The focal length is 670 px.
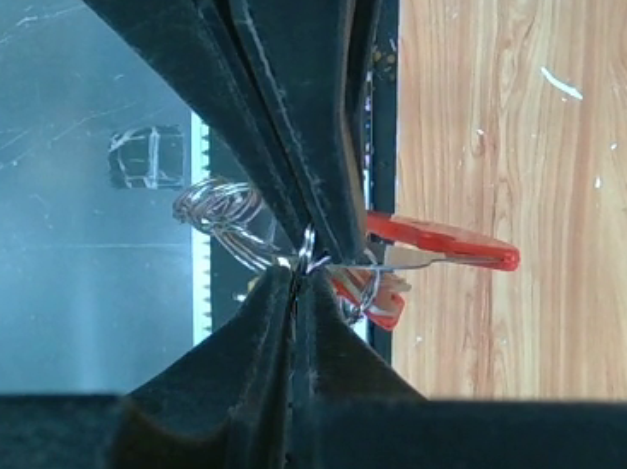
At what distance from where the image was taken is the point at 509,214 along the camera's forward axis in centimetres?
45.8

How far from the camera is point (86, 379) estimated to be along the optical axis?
52.4 cm

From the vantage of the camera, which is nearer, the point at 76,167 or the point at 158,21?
the point at 158,21

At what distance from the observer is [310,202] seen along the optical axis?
0.399ft

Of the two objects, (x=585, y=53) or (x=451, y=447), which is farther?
(x=585, y=53)

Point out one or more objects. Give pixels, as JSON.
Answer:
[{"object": "keyring", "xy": [217, 208]}, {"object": "red-headed key", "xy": [446, 244]}]

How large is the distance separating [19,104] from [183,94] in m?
0.456

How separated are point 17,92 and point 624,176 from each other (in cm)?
44.3

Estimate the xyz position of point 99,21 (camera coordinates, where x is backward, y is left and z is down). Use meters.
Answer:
(-0.483, 0.157, -0.157)

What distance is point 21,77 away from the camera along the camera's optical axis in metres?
0.497

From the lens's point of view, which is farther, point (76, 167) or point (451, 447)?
point (76, 167)

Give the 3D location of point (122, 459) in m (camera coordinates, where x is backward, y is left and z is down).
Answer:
(-0.035, 0.010, 0.011)

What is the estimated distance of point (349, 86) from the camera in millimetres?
107

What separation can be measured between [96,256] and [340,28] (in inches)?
17.82

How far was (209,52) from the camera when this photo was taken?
0.304ft

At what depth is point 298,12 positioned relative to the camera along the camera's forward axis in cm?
8.7

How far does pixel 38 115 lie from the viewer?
1.638 ft

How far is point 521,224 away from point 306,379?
0.401 metres
